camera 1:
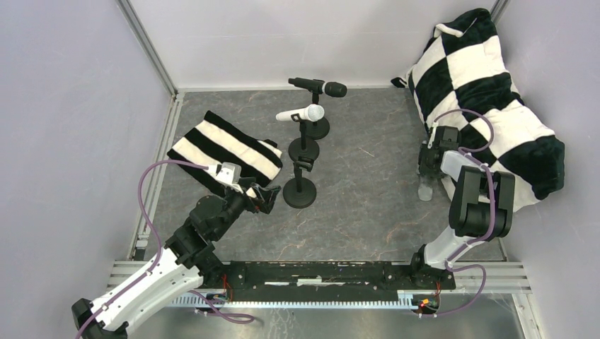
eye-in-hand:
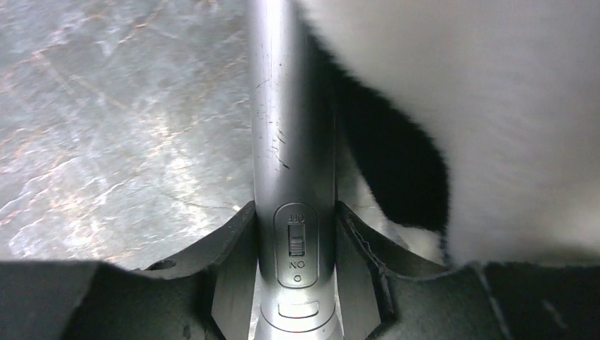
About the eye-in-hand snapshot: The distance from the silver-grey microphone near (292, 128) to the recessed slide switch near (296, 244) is 1.8 inches.
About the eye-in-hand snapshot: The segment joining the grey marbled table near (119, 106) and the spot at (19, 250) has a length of 3.9 inches.
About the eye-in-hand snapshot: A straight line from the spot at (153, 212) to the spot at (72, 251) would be 2.0 inches long.
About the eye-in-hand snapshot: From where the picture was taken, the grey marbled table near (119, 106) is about 5.3 inches away.
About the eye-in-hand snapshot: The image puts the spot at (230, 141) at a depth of 5.5 inches.
